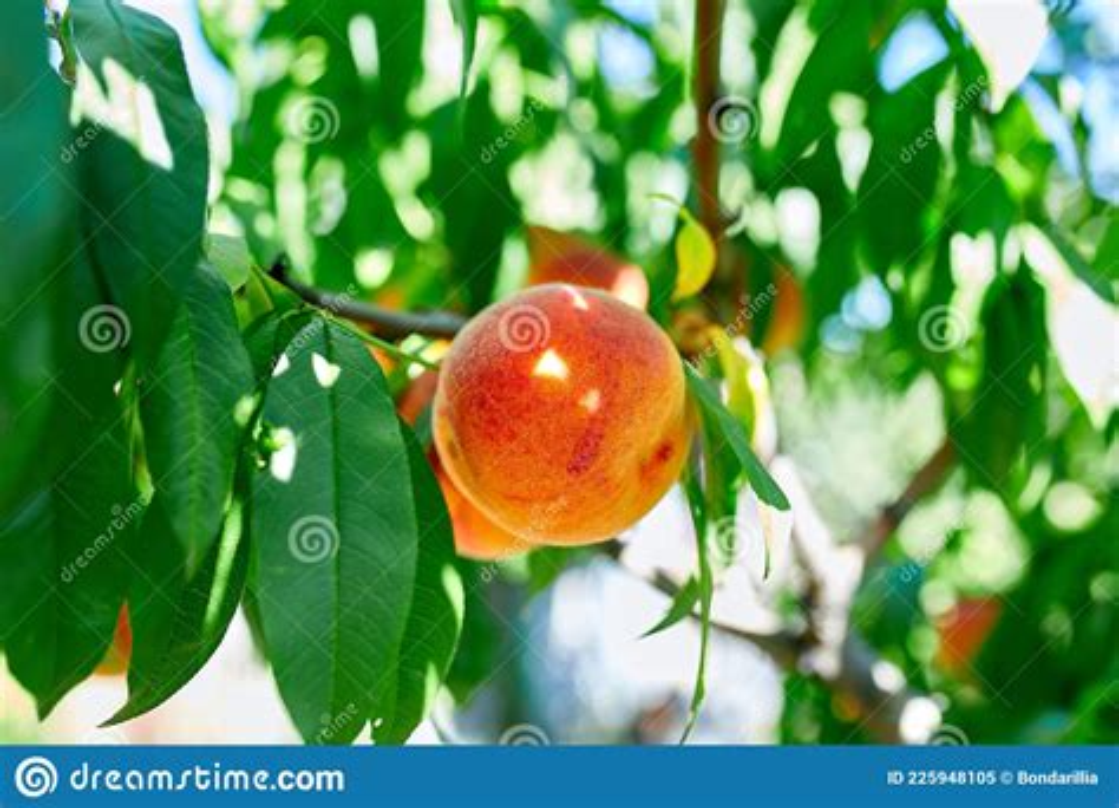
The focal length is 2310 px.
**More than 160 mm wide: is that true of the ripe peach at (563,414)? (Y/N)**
N

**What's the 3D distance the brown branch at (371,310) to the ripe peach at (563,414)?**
~7.9 cm

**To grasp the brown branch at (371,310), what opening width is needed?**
~0.7 cm

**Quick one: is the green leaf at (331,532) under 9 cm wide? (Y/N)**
Y

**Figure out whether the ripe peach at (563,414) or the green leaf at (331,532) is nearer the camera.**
The green leaf

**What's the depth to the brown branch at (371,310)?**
~69.9 cm

